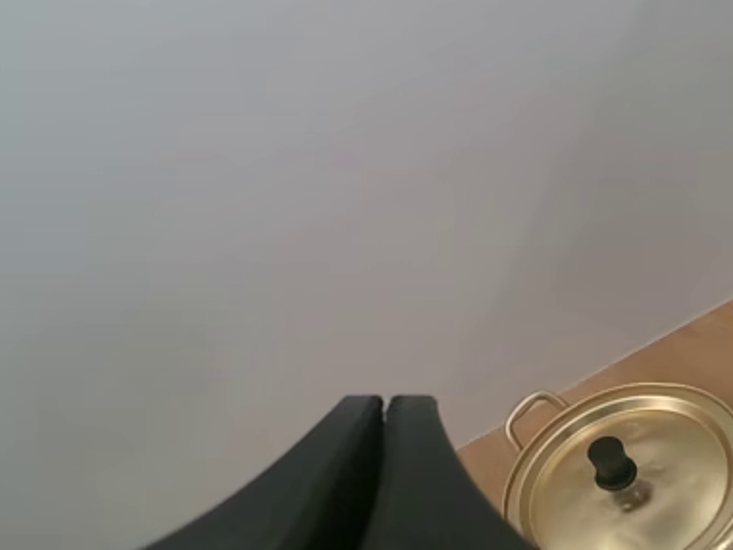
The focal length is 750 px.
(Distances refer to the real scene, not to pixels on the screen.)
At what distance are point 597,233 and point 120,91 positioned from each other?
0.384 meters

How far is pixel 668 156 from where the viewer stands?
592mm

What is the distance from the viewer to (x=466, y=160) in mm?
579

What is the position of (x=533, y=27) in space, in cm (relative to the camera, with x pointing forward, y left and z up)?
(53.8, -12.4, 18.4)

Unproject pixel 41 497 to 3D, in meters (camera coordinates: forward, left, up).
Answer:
(0.680, 0.272, -0.187)

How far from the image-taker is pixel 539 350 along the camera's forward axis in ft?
2.175

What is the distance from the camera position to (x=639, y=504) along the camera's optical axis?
1.454ft

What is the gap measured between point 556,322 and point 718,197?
17.8cm

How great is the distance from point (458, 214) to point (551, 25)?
0.533ft

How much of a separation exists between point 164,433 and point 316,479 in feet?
1.995

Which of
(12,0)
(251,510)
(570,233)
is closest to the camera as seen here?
(251,510)

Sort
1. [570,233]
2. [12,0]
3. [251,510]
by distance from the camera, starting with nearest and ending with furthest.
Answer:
[251,510]
[12,0]
[570,233]

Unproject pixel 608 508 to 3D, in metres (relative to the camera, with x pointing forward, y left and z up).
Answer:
(0.454, -0.150, -0.145)

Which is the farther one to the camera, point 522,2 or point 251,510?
point 522,2

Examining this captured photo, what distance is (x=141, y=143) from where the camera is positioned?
55.2cm

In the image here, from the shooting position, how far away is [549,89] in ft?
1.835

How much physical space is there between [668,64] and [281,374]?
0.406m

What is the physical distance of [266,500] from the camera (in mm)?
83

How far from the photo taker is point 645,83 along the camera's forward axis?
1.847 ft

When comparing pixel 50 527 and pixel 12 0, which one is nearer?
pixel 12 0

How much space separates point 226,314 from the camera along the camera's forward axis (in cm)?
62.0

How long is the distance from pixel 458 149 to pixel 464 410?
0.813 feet

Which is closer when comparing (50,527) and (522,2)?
(522,2)
